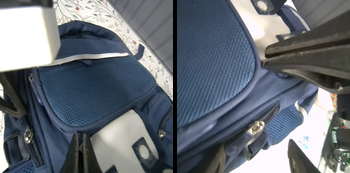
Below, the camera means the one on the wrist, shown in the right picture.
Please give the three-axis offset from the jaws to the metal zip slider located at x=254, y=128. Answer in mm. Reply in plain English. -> 0 mm left, 24 mm up and 2 mm back in the gripper frame.
